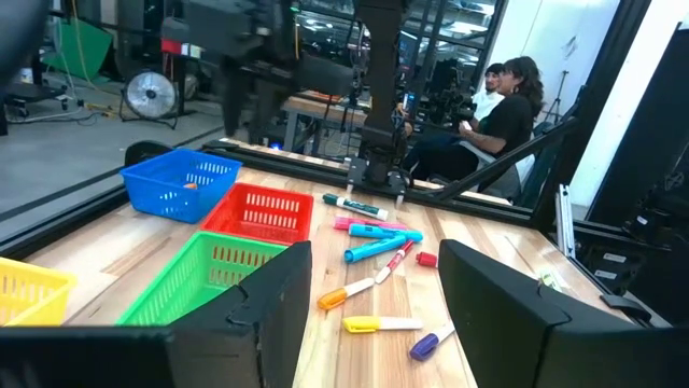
(1) Depth to pixel (397, 244), please.
(A) 70.1 in
(B) 20.7 in
(C) 38.1 in
(D) 129.0 in
Solution: (B) 20.7 in
(2) Tell me which of pixel (128, 111) and pixel (612, 309) is more distant from the lens.
(A) pixel (128, 111)
(B) pixel (612, 309)
Solution: (A) pixel (128, 111)
(3) Where along the depth axis is pixel (574, 238), counting from the camera?
(A) 28.5 in
(B) 57.2 in
(C) 40.4 in
Solution: (A) 28.5 in
(4) Estimate the distance that separates pixel (397, 244) and pixel (574, 238).
(A) 17.6 in
(B) 8.2 in
Solution: (A) 17.6 in
(5) Depth to pixel (146, 60), please.
(A) 160.4 in
(B) 317.1 in
(C) 626.7 in
Solution: (A) 160.4 in
(6) Can you tell how far pixel (390, 232) is from the camera?
(A) 21.6 in
(B) 45.0 in
(C) 31.2 in
Solution: (A) 21.6 in
(7) Could you tell me how far apart pixel (612, 309) and pixel (146, 60) really are?
(A) 329.8 in
(B) 987.0 in
(C) 570.5 in
(D) 190.6 in
Solution: (D) 190.6 in
